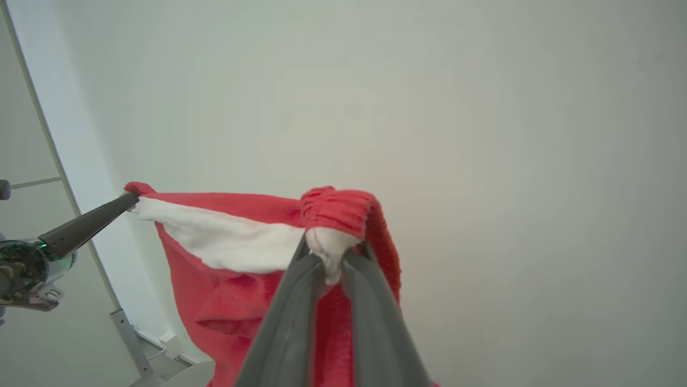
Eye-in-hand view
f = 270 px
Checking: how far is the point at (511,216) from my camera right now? 12.8 inches
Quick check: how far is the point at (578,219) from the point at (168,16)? 32.0 inches
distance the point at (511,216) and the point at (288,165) 14.1 inches
